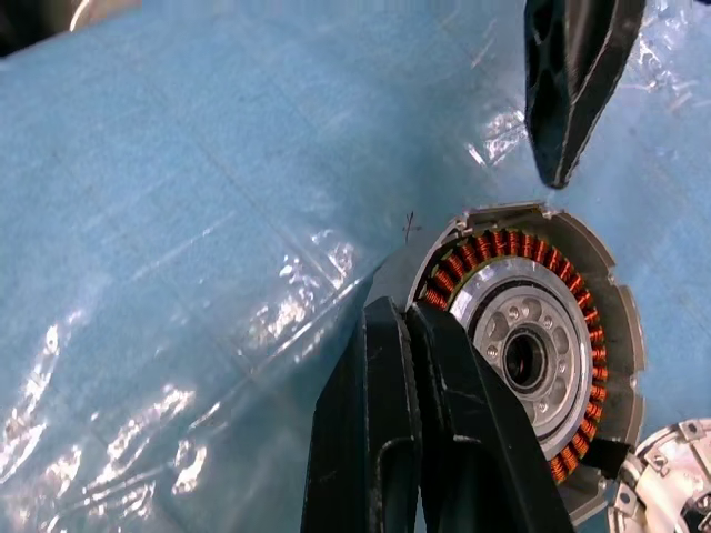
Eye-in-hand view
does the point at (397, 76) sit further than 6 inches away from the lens Yes.
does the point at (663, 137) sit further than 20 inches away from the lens No.
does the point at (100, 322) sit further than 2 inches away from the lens Yes.
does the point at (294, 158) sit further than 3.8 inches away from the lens Yes.
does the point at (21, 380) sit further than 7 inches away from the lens No.
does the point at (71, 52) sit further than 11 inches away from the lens No.
